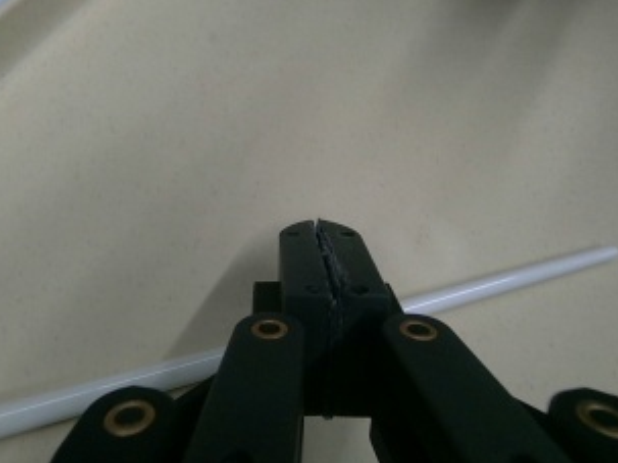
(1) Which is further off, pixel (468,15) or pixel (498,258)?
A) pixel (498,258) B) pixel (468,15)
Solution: B) pixel (468,15)
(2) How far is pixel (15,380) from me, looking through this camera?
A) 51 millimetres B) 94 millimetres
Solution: B) 94 millimetres
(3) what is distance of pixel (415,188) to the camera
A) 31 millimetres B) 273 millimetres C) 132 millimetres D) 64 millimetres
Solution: C) 132 millimetres
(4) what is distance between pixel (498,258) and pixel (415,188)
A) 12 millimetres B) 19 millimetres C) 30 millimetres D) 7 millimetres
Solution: C) 30 millimetres
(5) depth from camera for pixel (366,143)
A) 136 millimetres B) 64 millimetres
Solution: A) 136 millimetres
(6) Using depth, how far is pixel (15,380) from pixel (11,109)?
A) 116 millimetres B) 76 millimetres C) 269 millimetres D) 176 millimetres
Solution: B) 76 millimetres
